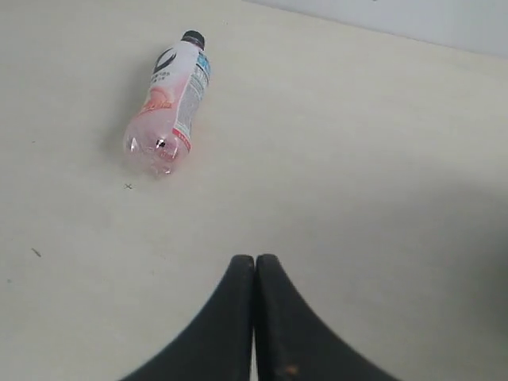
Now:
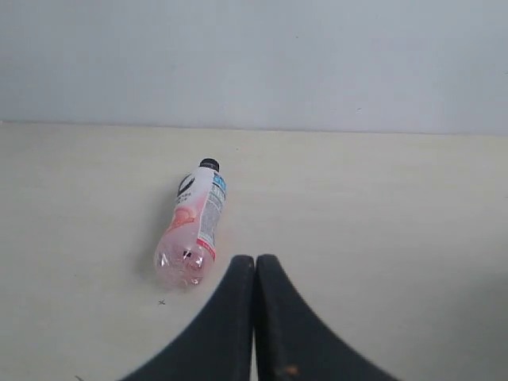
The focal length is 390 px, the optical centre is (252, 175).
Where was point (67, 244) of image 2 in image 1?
[24, 105]
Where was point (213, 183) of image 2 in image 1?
[196, 65]
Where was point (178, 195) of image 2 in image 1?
[155, 72]
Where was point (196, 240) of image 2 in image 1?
[172, 130]
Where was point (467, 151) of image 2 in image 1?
[476, 72]
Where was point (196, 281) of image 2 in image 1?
[168, 171]
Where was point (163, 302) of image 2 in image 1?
[129, 186]
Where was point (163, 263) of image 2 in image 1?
[133, 148]
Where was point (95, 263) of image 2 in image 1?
[57, 132]
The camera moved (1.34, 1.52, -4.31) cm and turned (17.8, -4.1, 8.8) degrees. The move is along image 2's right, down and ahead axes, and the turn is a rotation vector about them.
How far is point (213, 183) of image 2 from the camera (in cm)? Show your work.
Match in image 1: (196, 65)
Lens distortion: small
Without the rotation = (196, 65) rotated by (-17.8, 4.1, -8.8) degrees = (219, 196)
Shift in y = 196 − 183 = 13 px
Pixels from centre = 196 − 175 = 21 px
Depth = (focal length × move down − pixels from centre × move ahead) / shift = (390 × 1.52 − 21 × (-4.31)) / 13 = (592.8 − (-90.51)) / 13 = 683.31 / 13 = 52.6 cm
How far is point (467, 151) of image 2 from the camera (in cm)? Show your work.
Match in image 1: (476, 72)
Lens distortion: small
Without the rotation = (476, 72) rotated by (-17.8, 4.1, -8.8) degrees = (494, 159)
Shift in x = 494 − 467 = 27 px
Pixels from centre = 494 − 252 = 242 px
Depth = (focal length × move right − pixels from centre × move ahead) / shift = (390 × 1.34 − 242 × (-4.31)) / 27 = (522.6 − (-1043.02)) / 27 = 1565.62 / 27 = 58.0 cm
